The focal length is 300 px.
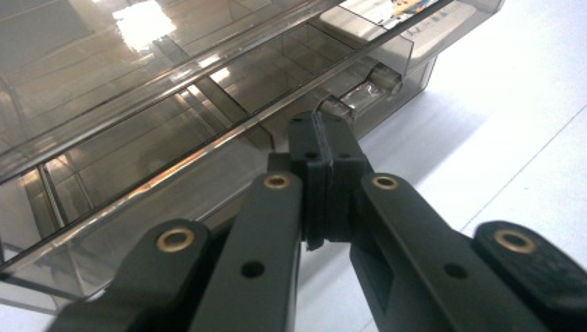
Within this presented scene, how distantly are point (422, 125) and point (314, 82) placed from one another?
4.65 inches

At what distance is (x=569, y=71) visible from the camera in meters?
0.230

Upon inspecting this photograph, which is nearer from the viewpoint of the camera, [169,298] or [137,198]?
[169,298]

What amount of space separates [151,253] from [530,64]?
29.7cm

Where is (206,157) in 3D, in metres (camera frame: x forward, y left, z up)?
(0.122, 0.035, 0.004)

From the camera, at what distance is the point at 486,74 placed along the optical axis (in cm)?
23.4

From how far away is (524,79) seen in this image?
0.747 feet

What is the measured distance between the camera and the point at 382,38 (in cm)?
15.1

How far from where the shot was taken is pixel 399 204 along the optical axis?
7.2cm

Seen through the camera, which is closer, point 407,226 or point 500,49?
point 407,226

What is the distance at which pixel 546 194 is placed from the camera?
0.173 m

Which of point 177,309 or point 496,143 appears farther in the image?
point 496,143

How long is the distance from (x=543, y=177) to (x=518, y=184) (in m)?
0.017

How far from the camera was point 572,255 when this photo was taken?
0.500 feet

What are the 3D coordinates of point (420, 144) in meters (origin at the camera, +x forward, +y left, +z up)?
(0.200, -0.085, 0.015)

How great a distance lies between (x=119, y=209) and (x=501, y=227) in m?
0.117

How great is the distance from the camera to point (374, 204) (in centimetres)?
7.3
